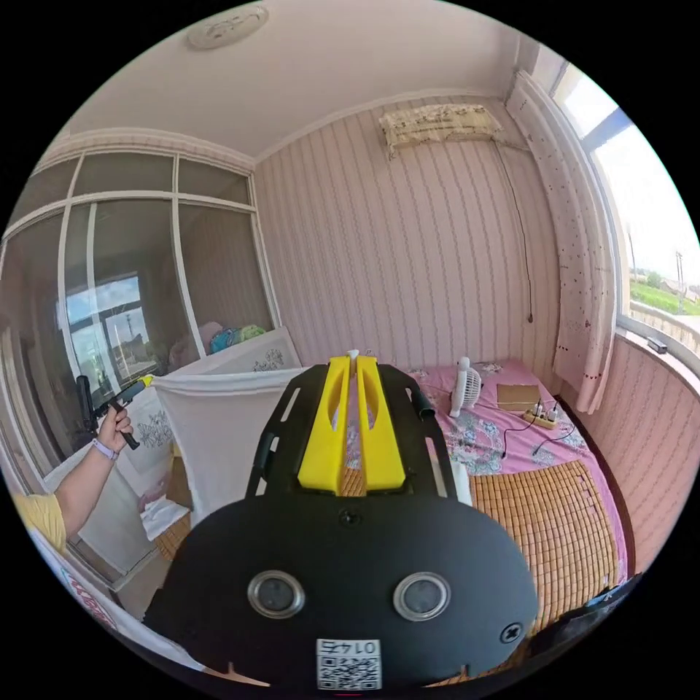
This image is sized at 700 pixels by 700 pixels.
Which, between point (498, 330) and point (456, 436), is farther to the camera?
point (498, 330)

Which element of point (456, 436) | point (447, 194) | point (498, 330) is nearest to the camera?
point (456, 436)

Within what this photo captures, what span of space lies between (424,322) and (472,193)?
117.5cm

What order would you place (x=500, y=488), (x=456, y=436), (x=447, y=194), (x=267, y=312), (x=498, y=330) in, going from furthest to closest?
(x=267, y=312) > (x=498, y=330) > (x=447, y=194) > (x=456, y=436) > (x=500, y=488)

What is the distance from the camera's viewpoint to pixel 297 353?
213.1 centimetres

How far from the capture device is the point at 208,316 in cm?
140.8

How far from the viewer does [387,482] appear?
5.7 centimetres

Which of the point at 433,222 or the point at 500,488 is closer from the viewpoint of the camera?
the point at 500,488

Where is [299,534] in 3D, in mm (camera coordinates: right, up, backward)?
(-13, -45, -39)

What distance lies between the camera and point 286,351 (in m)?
2.02

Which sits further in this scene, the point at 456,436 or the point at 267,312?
the point at 267,312

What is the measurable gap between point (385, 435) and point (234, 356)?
1.70m

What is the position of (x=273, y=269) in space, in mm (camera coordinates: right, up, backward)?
(-774, 868, -1863)

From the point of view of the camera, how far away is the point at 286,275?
6.055 ft

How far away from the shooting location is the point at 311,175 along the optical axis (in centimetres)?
142.3

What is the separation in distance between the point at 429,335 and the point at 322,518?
5.788 feet

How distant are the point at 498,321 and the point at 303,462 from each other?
1.88m

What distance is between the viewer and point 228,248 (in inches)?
59.79

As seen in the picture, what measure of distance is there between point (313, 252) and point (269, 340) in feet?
2.96

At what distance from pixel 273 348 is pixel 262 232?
1.20 m

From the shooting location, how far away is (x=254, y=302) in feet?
6.02

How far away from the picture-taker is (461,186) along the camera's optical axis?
45.18 inches

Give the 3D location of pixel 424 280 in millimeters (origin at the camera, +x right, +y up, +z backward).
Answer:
(598, 608, -1516)
